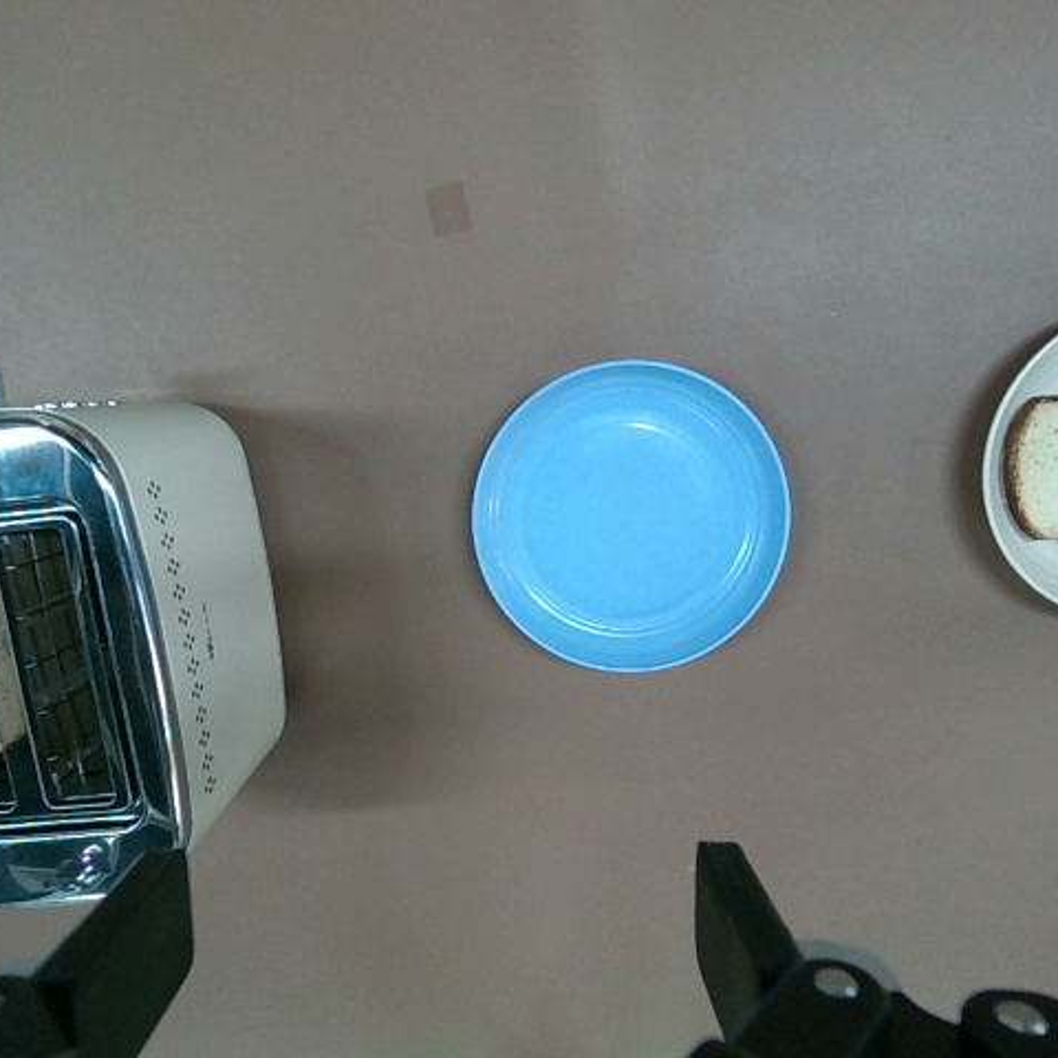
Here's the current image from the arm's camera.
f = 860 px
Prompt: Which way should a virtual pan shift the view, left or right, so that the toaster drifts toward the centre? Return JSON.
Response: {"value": "left"}

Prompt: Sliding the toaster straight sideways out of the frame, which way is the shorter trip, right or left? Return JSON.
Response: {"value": "left"}

